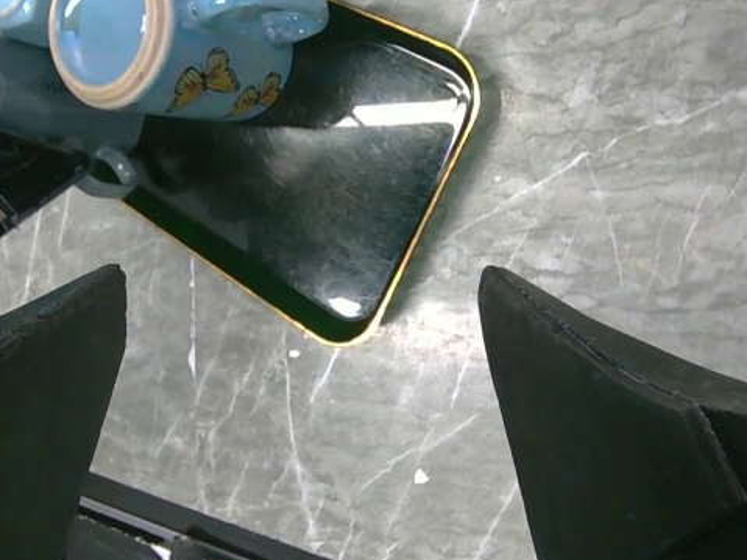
Cropping away the half of the image without the glossy ceramic mug at (153, 33), which half would be kept, left or right?
Answer:
left
If you counted objects on each side of the photo's vertical midline, which side's count, right or left, would include the glossy ceramic mug at (153, 33)?
Answer:
left
